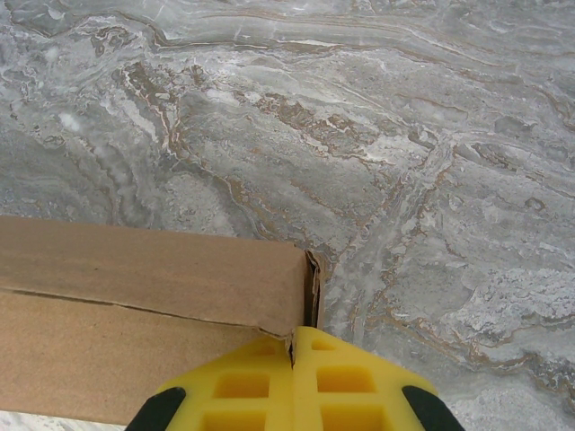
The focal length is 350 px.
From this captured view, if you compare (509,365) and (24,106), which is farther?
(24,106)

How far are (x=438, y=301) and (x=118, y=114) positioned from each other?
341 mm

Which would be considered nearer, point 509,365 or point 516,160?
point 509,365

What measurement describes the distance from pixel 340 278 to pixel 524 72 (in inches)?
10.85

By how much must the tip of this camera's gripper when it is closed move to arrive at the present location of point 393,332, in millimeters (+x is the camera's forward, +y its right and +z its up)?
(155, 73, -48)

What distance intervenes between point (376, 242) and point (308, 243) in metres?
0.054

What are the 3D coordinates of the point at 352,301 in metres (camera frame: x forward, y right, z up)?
(0.259, 0.047, -0.063)

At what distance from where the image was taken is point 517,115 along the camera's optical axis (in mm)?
317

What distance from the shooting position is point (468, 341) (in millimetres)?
242

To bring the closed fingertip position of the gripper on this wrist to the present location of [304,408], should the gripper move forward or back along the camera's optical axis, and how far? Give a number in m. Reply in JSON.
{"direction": "back", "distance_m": 0.036}

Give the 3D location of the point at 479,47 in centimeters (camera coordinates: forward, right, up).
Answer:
(35.5, 19.5, 17.3)

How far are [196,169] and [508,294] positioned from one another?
0.271 m

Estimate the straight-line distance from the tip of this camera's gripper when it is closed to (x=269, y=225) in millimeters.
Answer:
199

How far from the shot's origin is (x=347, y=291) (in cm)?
26.3

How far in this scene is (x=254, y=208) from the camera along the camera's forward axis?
297 mm

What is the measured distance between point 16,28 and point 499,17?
21.82 inches

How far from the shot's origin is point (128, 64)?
0.381 m

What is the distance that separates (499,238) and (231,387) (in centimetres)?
26.6

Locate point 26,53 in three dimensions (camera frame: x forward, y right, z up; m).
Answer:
(0.400, -0.302, 0.187)

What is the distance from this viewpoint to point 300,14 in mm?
394

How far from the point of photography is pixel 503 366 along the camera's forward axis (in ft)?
0.769

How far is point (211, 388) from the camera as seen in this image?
65 millimetres

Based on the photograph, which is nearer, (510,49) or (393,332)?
(393,332)

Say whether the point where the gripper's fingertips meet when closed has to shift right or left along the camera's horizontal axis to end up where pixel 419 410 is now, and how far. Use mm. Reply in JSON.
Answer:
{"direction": "right", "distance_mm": 20}

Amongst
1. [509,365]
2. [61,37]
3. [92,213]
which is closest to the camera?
[509,365]

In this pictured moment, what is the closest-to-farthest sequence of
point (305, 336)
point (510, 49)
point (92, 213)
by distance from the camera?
point (305, 336) < point (92, 213) < point (510, 49)

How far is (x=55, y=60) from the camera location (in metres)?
0.391
